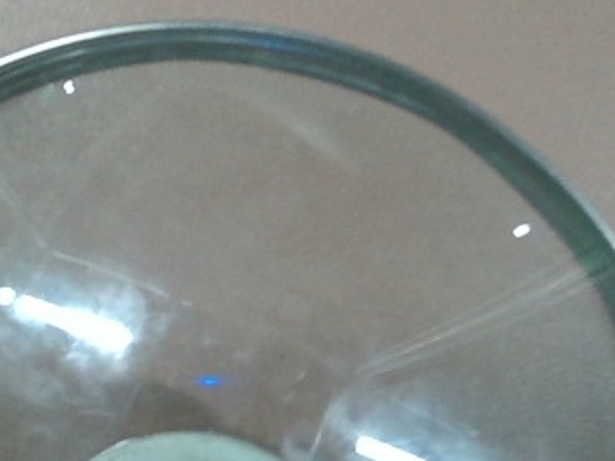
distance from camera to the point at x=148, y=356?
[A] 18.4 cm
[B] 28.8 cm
A
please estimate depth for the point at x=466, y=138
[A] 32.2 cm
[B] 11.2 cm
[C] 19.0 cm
C
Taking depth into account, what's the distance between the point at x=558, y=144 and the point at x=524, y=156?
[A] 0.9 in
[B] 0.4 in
B
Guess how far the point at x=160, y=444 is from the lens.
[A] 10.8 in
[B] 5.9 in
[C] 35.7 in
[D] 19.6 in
B
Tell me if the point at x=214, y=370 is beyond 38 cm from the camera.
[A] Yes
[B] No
B
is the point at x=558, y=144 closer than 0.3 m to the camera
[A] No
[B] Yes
B
